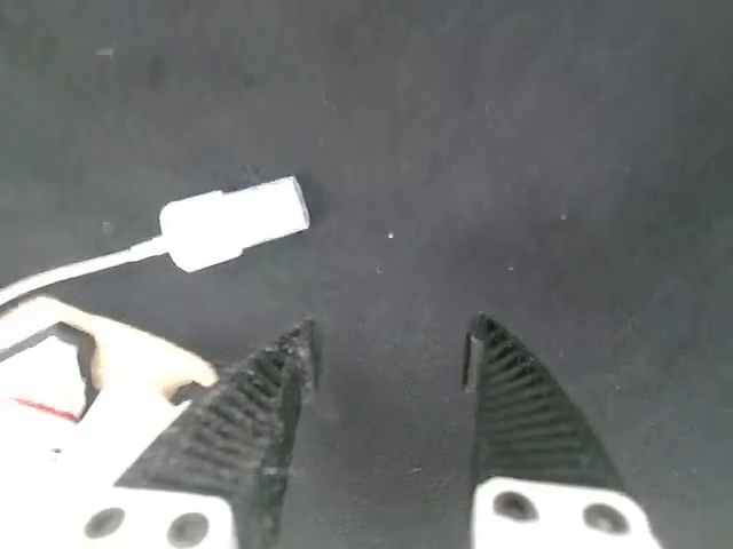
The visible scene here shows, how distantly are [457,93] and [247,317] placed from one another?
108 mm

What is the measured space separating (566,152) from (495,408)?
11.2 centimetres

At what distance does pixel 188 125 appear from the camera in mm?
167

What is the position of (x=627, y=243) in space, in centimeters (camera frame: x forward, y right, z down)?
(19.1, 9.8, -0.9)

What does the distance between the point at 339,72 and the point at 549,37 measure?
6.6cm

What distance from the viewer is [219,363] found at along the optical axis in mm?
202

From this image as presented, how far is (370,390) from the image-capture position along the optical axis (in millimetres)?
210

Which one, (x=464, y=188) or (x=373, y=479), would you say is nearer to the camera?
(x=464, y=188)

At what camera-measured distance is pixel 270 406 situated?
0.335ft

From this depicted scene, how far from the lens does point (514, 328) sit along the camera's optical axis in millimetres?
202

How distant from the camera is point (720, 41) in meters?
0.16

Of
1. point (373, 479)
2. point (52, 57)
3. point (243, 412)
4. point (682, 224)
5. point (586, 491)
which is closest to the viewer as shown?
point (586, 491)

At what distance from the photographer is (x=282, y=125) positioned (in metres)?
0.17

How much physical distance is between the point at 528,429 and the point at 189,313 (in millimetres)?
138

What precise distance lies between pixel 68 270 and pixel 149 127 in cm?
6.0

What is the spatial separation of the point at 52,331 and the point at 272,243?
0.09 m

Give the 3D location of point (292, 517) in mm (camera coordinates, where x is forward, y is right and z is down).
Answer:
(235, -30, 112)

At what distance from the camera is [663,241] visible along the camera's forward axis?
7.52 inches

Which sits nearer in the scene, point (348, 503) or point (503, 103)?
point (503, 103)

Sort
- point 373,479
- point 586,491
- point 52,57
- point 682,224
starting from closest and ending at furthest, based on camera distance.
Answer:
point 586,491 < point 52,57 < point 682,224 < point 373,479

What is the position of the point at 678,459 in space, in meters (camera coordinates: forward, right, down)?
(0.232, 0.142, 0.085)

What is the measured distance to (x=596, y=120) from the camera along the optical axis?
0.17m
